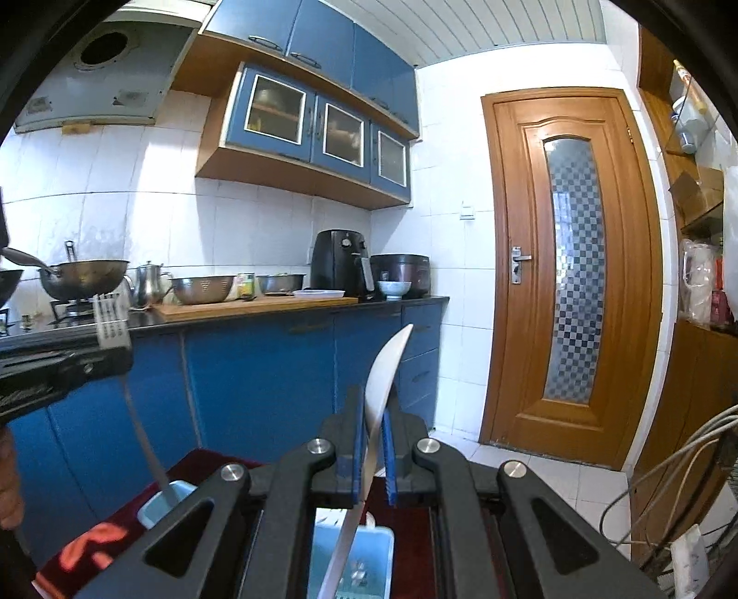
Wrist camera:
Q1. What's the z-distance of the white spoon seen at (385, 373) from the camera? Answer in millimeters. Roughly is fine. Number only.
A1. 113

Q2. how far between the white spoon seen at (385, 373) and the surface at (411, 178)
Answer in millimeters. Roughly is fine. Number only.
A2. 1674

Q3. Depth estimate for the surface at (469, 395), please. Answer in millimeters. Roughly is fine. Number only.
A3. 1440

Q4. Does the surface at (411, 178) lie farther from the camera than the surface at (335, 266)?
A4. yes

